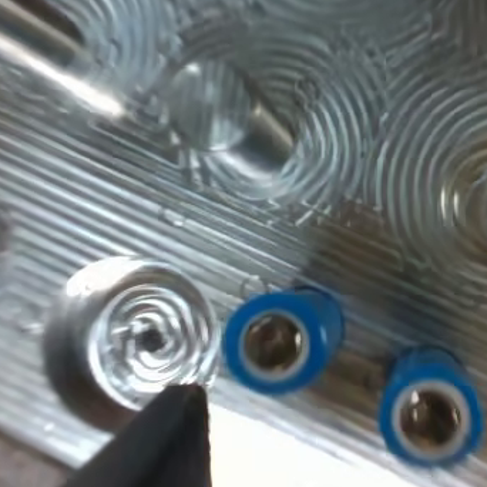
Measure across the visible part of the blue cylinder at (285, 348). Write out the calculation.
True size ≈ 1.7 cm
Opposite edges: (276, 292), (293, 390)
Size in the image = √((293 − 276)² + (390 − 292)²) = 99 px
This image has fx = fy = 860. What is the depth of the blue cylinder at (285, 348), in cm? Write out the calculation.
Depth = focal length × true size / size in the image = 860 × 1.7 / 99 = 14.8 cm
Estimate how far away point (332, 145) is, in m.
0.20
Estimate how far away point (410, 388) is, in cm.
15.0
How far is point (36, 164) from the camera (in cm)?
19.8
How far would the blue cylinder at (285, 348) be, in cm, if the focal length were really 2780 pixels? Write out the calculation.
Depth = focal length × true size / size in the image = 2780 × 1.7 / 99 = 47.7 cm
